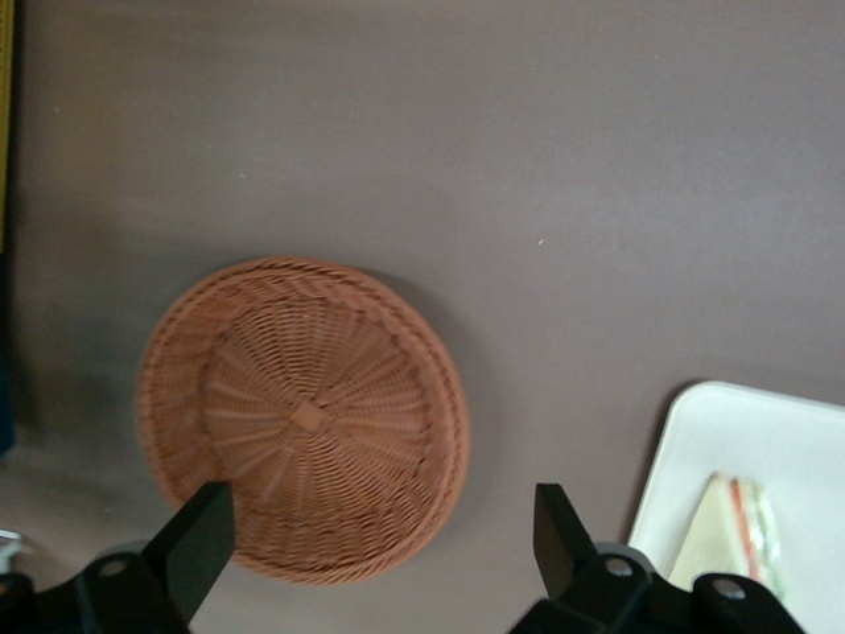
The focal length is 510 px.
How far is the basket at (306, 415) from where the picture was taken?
Approximately 0.467 meters.
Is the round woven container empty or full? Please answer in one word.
Empty
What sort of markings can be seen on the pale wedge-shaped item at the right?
It has orange and green stripes running along one side.
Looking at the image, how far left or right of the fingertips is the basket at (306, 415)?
0.095 meters left.
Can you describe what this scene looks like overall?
A round, reddish-brown woven basket sits on a plain grey surface, seen from above. To the right is a white tray with rounded corners holding a pale wedge-shaped item with orange and green stripes. Two black gripper fingers reach in from the bottom edge, and bits of yellow and blue objects show at the left.
